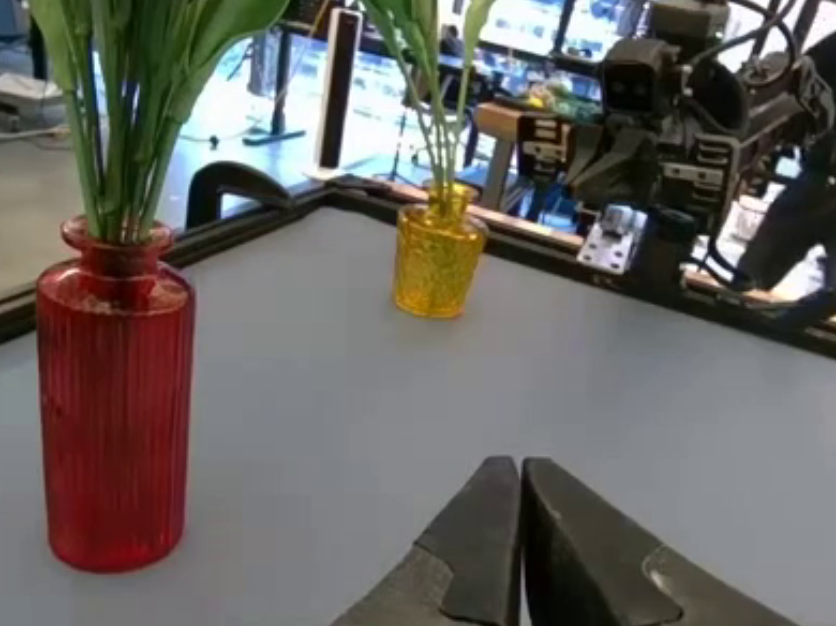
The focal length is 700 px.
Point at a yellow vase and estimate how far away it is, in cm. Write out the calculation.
Position in the image: (440, 234)
Edge pixels: (435, 317), (444, 186)
Size in the image = √((444 - 435)² + (317 - 186)²) = 131 px
True size ≈ 10.2 cm
Depth = focal length · true size / size in the image = 700 · 10.2 / 131 = 54.5 cm
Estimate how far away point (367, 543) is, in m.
0.32
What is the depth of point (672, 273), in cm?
71.6
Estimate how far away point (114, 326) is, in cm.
22.9
